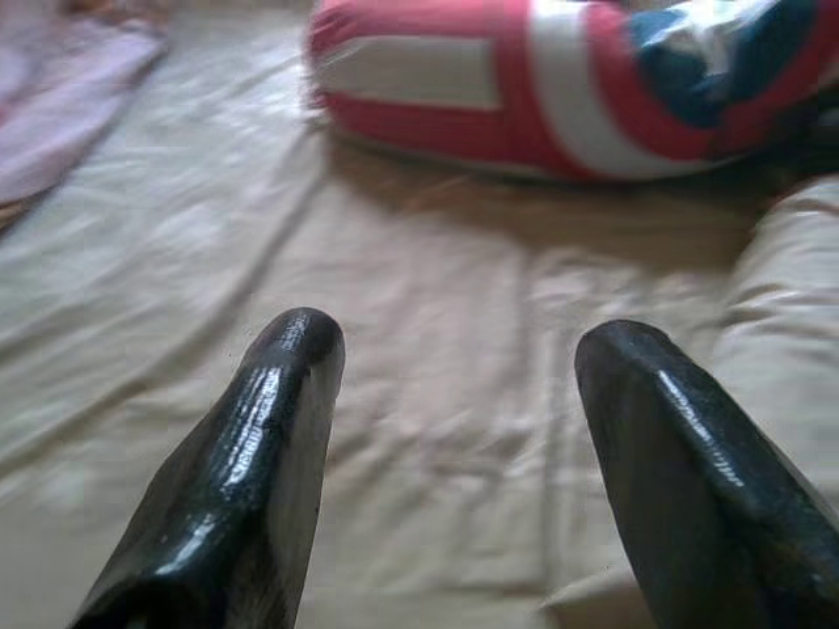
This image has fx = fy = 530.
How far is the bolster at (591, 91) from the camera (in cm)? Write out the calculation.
Physical span: about 58.6 cm
Edges: (316, 91), (822, 91)
Span in pixels = 822 - 316 = 506 px
Depth = focal length * physical span / span in pixels = 530 * 58.6 / 506 = 61.4 cm
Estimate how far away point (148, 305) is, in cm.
48.0
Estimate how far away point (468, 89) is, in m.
0.591
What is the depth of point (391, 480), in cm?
37.5
